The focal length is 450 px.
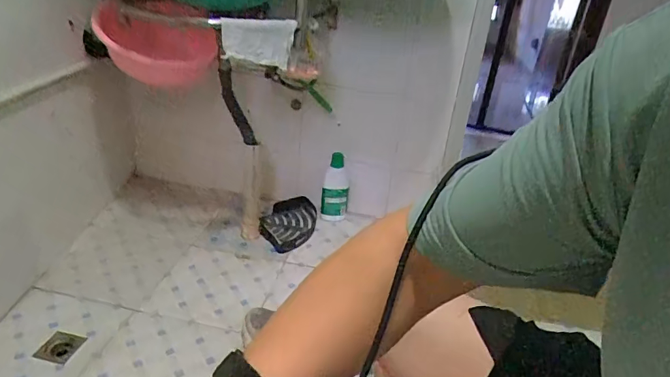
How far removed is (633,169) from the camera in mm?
258

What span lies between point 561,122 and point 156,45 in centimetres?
103.2

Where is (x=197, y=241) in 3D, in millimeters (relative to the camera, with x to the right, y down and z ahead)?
(-397, 154, 1309)

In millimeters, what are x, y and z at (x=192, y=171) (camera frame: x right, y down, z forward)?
(-475, -55, 1508)

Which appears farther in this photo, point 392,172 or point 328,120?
point 392,172

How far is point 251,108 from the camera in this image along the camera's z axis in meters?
1.273

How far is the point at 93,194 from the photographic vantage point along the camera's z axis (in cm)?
135.9

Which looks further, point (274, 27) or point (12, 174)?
point (12, 174)

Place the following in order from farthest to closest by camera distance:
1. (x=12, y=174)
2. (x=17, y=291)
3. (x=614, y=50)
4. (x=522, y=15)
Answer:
1. (x=522, y=15)
2. (x=12, y=174)
3. (x=17, y=291)
4. (x=614, y=50)

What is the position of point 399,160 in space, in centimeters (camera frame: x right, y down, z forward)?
(22.5, -9.8, 157.0)

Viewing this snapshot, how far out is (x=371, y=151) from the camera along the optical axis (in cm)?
143.4

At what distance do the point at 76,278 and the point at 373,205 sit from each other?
2.981 ft

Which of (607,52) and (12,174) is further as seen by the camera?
(12,174)

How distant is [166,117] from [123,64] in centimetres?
21.6

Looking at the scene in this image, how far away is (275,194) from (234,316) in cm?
52.1

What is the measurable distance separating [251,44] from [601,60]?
813mm

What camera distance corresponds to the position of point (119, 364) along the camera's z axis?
3.179 ft

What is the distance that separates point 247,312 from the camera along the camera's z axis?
3.600ft

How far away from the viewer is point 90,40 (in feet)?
3.966

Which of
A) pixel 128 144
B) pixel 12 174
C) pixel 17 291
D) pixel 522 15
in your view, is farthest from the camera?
pixel 522 15

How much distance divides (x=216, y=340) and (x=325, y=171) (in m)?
0.608

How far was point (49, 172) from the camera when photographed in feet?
4.318

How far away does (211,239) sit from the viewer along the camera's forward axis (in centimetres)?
133.5
